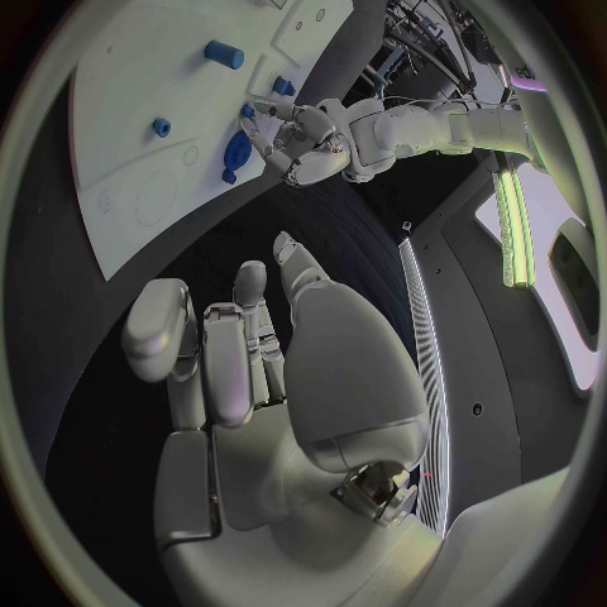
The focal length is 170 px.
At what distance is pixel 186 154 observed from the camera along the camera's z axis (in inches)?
5.35

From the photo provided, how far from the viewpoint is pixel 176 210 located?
0.553 feet

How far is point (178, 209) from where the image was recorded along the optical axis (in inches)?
6.77

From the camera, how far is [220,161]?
0.641ft

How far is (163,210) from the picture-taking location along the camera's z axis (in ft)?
0.486

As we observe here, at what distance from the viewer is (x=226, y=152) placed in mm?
190
